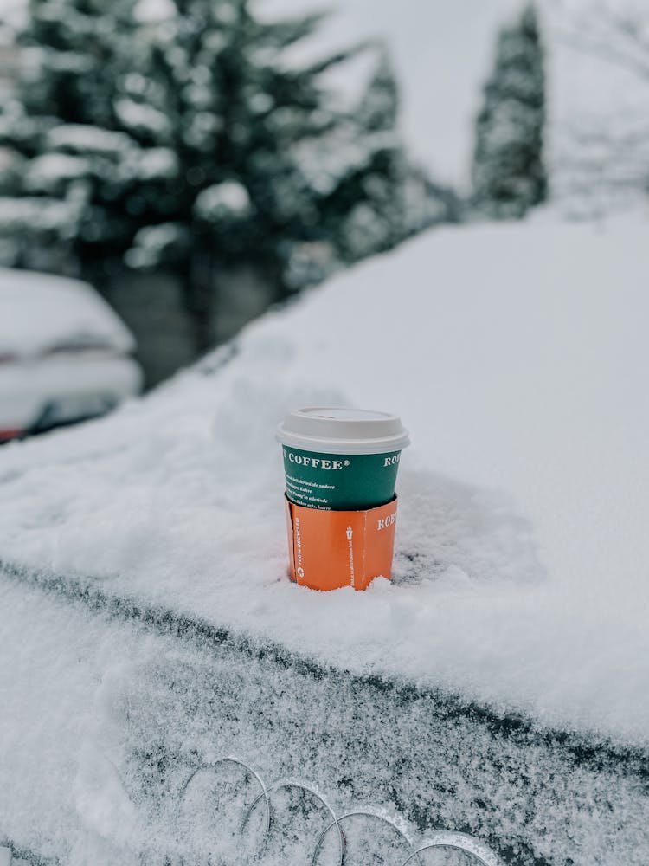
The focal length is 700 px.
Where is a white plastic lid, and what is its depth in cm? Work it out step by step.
Location: (343, 430)
Edges: (277, 429), (407, 434)
Apparent span = √((407 - 277)² + (434 - 429)²) = 130 px
True span ≈ 8.8 cm
Distance = focal length · true span / apparent span = 700 · 8.8 / 130 = 47.4 cm
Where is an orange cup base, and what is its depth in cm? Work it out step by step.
Location: (340, 546)
Edges: (288, 549), (394, 542)
Apparent span = √((394 - 288)² + (549 - 542)²) = 106 px
True span ≈ 7.3 cm
Distance = focal length · true span / apparent span = 700 · 7.3 / 106 = 48.2 cm
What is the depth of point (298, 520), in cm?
48.4
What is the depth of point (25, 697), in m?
0.494
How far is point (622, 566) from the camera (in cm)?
47.3
